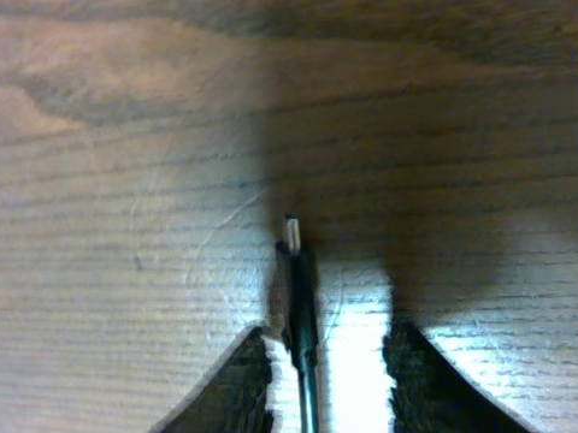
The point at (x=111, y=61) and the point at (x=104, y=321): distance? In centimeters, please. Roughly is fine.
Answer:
About 7 cm.
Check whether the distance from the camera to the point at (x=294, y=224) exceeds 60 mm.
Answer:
Yes.
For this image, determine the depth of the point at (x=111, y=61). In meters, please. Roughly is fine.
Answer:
About 0.09 m.
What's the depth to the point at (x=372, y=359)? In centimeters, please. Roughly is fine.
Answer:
About 10 cm.
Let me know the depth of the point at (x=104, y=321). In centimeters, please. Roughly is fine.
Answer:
About 11 cm.
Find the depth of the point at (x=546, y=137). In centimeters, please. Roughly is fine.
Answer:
About 7 cm.
